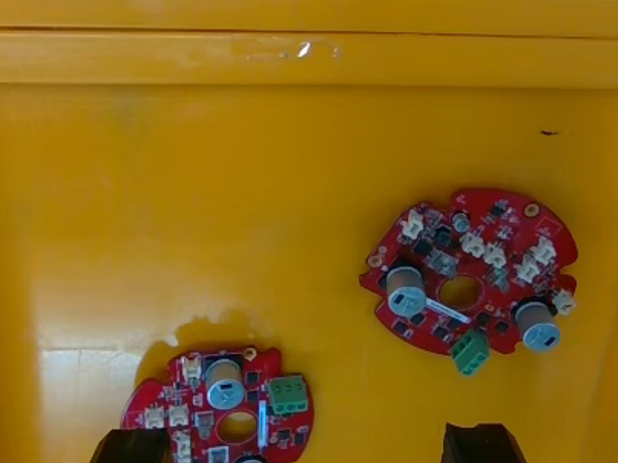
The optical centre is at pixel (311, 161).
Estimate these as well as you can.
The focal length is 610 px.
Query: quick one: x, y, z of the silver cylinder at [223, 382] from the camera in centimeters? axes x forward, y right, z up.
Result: (26.0, -3.9, -9.6)
